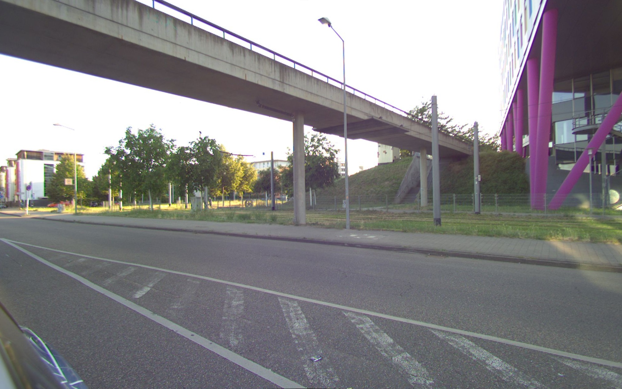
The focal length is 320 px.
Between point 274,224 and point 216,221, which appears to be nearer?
point 274,224

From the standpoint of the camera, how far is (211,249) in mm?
9957

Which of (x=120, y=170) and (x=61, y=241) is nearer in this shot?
(x=61, y=241)

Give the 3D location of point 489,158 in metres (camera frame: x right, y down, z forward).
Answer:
(19.59, -3.65, 34.47)

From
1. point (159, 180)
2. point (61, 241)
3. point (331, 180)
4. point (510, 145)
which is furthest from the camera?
point (510, 145)

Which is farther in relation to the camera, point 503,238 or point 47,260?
point 503,238

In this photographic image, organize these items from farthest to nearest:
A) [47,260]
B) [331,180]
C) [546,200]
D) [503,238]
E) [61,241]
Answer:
[331,180] → [546,200] → [61,241] → [503,238] → [47,260]

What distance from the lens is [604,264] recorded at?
6911 millimetres

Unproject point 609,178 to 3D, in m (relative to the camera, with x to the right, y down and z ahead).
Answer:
(22.84, -1.11, 24.32)

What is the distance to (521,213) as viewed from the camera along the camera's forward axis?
70.8 feet

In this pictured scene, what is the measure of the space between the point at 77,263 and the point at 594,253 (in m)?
12.5

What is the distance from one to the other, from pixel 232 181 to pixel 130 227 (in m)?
36.5

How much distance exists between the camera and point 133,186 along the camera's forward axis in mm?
28617

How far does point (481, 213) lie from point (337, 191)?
24.2m

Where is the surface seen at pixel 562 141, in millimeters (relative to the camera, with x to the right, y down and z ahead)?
(26948, -5335, 33942)

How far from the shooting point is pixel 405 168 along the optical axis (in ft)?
140

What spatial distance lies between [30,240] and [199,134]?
1780 centimetres

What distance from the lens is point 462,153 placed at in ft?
122

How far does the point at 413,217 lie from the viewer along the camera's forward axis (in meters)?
23.3

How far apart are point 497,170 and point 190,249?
109 feet

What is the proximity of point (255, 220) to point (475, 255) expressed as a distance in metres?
14.4

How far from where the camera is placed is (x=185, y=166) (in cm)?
2427

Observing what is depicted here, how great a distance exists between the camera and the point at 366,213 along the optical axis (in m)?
27.2
